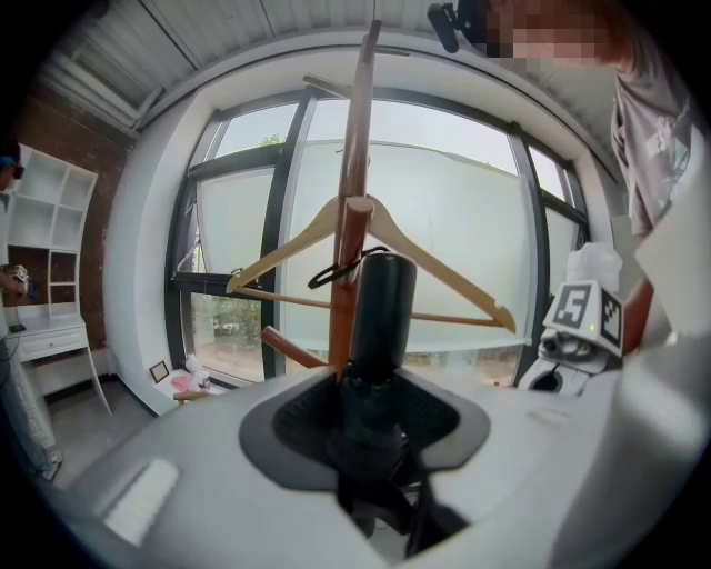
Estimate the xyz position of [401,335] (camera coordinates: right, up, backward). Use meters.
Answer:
(0.025, -0.029, -0.092)

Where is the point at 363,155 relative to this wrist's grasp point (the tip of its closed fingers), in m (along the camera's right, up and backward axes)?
(-0.002, 0.211, -0.065)

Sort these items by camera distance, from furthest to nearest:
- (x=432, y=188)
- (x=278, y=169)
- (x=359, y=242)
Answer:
(x=432, y=188) → (x=278, y=169) → (x=359, y=242)

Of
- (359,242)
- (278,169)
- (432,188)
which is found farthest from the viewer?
(432,188)

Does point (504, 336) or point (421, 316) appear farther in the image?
point (504, 336)

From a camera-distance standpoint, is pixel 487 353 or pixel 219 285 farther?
pixel 487 353

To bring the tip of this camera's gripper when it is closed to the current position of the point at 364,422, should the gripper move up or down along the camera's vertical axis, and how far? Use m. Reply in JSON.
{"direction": "down", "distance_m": 0.026}

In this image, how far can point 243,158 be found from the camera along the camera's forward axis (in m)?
0.82

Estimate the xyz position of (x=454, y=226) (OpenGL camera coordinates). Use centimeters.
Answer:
(56.5, 34.0, -87.7)

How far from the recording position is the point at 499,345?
0.87m

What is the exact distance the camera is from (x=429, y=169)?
2.856 ft

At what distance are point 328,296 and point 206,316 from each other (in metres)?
1.06

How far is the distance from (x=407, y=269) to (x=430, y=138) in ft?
4.44

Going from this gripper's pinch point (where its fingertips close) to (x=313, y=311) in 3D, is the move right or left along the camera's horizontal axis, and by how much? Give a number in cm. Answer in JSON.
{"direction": "left", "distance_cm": 25.5}

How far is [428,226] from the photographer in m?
0.88

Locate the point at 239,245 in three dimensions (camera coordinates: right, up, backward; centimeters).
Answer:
(-82.3, 27.0, -100.3)

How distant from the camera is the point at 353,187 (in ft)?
0.58

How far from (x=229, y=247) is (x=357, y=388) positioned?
1347 millimetres

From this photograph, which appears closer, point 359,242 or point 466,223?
point 359,242

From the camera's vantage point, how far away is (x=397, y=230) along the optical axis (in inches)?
7.52

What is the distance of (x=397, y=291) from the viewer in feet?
0.30

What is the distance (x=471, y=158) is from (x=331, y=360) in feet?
4.74

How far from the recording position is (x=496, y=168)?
85.7 centimetres

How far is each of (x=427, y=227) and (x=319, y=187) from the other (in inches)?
26.29

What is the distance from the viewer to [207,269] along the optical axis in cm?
107.2

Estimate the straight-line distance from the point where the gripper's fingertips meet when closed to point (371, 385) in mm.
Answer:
24

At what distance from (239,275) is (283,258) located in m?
0.10
